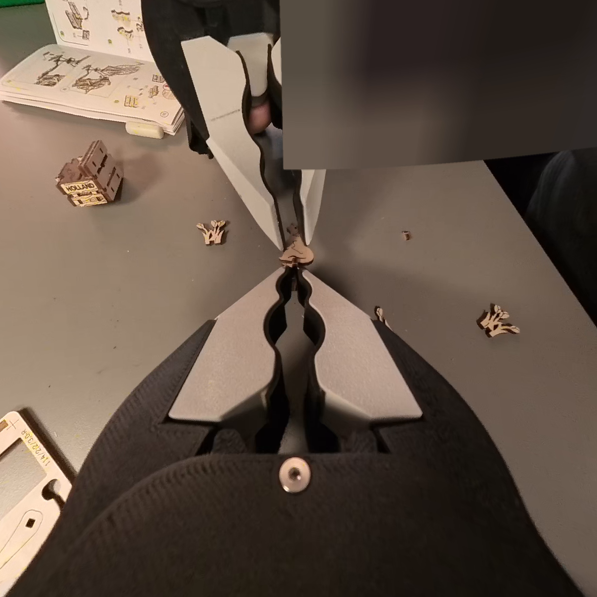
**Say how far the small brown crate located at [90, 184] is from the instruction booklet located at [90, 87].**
roughly 5 inches

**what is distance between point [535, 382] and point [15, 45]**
roughly 21 inches

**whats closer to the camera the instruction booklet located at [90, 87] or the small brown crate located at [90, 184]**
the small brown crate

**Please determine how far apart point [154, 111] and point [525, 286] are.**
roughly 12 inches

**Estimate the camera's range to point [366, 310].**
roughly 6 inches

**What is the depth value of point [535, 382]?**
roughly 6 inches

